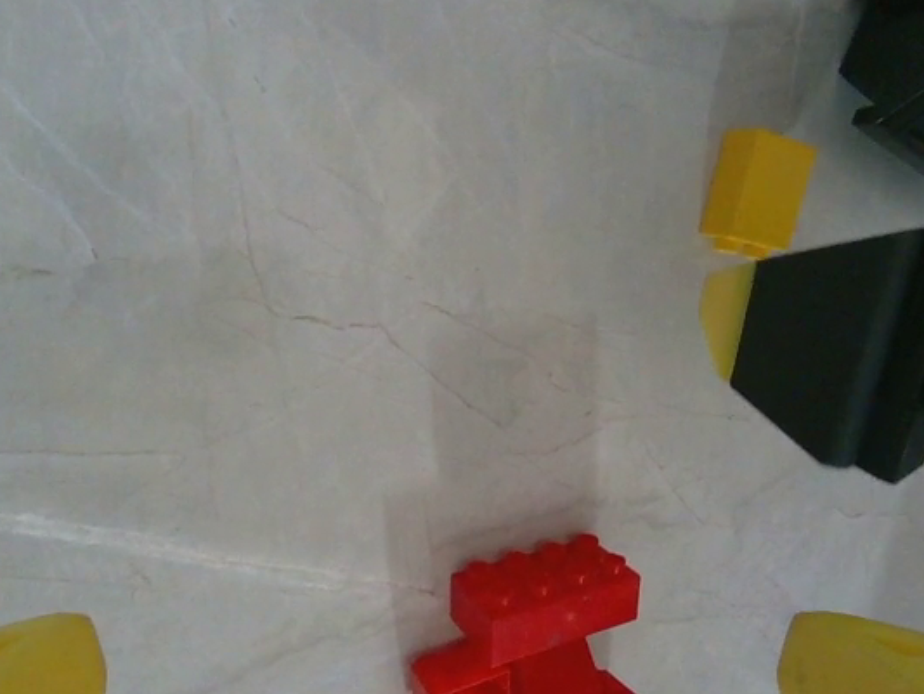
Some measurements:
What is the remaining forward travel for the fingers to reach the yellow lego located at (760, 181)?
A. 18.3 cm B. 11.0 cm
A
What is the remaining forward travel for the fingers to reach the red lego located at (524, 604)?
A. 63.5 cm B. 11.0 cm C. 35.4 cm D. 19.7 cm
B
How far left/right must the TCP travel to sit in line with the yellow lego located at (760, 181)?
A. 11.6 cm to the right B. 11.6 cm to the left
A
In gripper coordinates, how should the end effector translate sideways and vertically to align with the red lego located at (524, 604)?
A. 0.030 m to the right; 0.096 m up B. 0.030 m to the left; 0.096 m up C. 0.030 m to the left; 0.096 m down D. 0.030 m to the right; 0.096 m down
D
